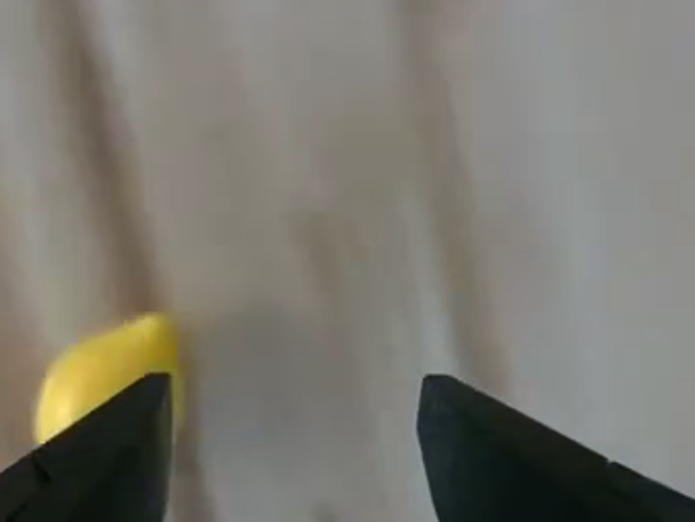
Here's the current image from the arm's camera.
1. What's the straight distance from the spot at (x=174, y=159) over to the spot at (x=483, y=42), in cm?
My estimate is 9.3 cm.
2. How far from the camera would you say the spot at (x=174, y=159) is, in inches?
Depth: 7.8 in.
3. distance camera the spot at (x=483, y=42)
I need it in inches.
I'd estimate 7.5 in.
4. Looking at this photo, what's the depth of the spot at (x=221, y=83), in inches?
Roughly 7.6 in.
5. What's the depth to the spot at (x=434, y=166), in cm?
Close to 19.6 cm.
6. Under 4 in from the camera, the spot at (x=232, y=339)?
No.
